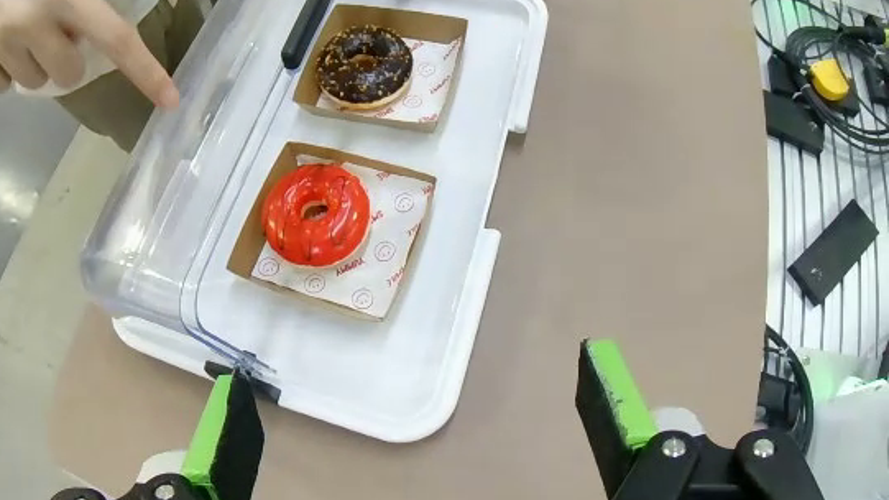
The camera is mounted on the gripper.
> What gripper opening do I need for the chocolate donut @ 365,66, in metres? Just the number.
0.090
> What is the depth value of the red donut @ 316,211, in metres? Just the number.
0.507
